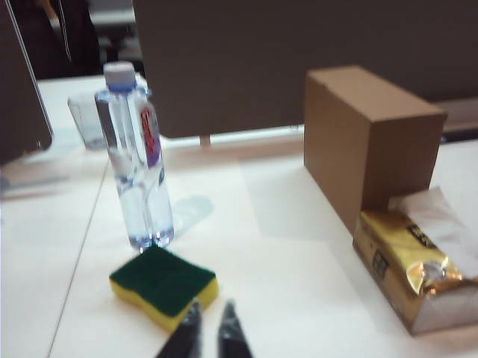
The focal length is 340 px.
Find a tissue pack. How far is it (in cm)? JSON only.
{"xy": [423, 286], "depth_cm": 32.4}
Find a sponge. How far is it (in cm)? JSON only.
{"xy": [160, 283], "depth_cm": 37.2}
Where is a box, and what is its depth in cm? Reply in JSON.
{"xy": [372, 136], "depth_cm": 38.4}
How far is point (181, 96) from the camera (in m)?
0.678
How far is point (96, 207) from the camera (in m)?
0.558
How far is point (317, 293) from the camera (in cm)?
39.0
